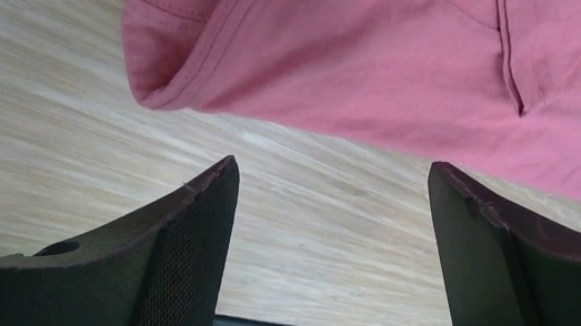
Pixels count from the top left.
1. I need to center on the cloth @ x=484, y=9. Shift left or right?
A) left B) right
B
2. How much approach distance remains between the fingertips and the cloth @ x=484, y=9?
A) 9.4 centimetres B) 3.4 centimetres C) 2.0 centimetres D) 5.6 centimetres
A
